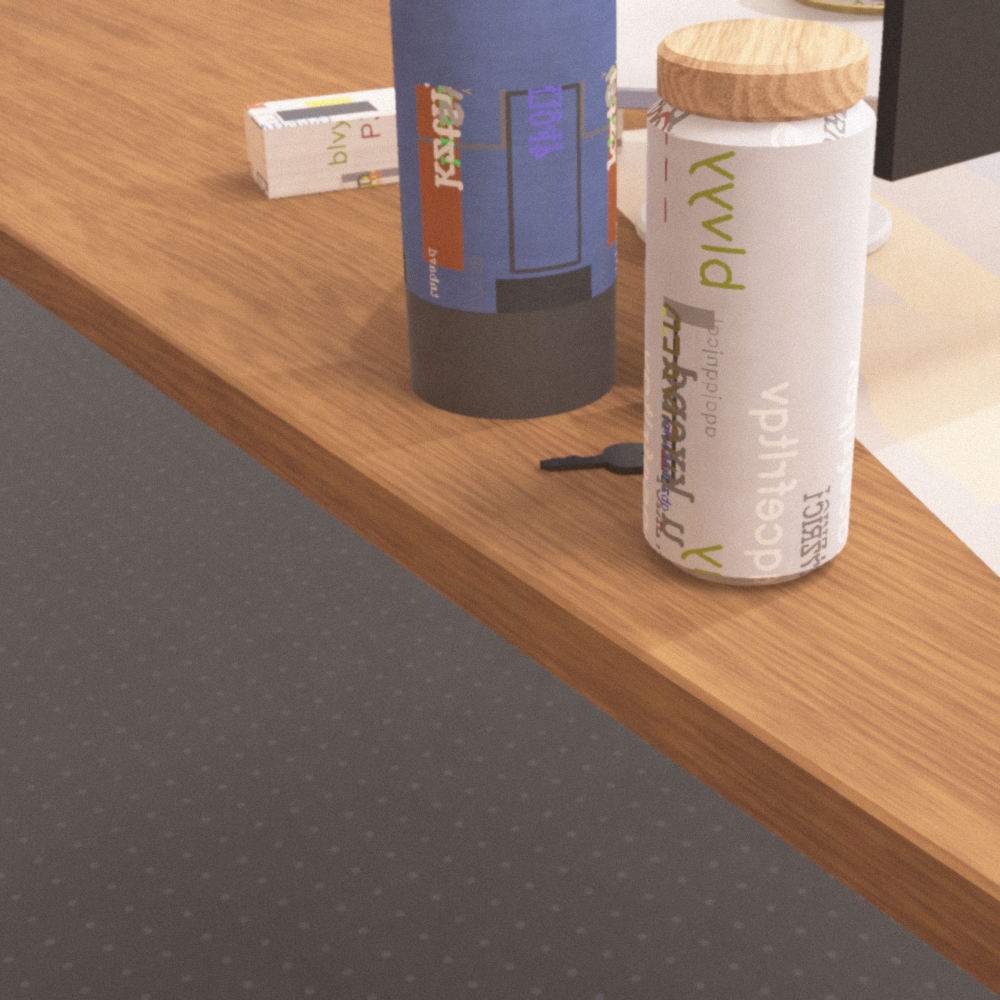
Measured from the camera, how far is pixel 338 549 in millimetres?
1845

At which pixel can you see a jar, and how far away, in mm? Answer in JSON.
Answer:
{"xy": [754, 295], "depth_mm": 495}

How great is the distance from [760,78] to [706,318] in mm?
67

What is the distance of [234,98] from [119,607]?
0.807 m

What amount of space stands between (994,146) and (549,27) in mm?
146

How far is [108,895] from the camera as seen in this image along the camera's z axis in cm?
137.6

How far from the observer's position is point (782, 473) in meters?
0.520

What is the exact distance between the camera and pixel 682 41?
496 millimetres

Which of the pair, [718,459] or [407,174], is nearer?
[718,459]

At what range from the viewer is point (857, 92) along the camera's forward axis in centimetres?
48.5

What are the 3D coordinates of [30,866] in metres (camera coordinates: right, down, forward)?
(-0.357, 0.278, 1.409)

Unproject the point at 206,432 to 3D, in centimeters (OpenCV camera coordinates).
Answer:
(-33.2, -7.6, 210.1)

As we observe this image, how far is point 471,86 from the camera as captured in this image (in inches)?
23.56

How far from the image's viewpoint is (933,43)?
55.5 centimetres

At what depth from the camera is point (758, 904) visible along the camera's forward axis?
1347mm

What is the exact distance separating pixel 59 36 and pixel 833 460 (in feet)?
2.696

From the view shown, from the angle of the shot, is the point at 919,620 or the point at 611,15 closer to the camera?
the point at 919,620

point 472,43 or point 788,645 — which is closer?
point 788,645
